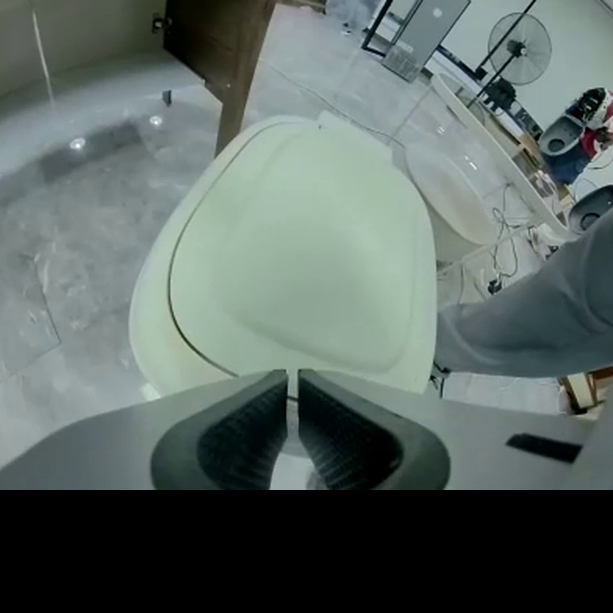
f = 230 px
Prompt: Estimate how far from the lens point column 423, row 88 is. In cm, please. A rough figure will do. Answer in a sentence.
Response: The depth is 235 centimeters.

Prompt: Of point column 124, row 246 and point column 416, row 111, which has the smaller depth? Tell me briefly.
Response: Closer: point column 124, row 246

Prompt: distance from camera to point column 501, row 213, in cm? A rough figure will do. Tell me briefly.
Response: Somewhere near 137 centimeters.

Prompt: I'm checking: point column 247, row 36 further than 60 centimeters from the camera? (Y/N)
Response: N

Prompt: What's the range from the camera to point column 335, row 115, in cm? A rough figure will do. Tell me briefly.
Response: 113 centimeters or so.

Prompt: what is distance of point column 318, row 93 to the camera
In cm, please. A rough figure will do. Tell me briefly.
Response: Estimated at 120 centimeters.

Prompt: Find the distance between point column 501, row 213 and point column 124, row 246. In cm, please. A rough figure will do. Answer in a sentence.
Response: It comes to 200 centimeters.

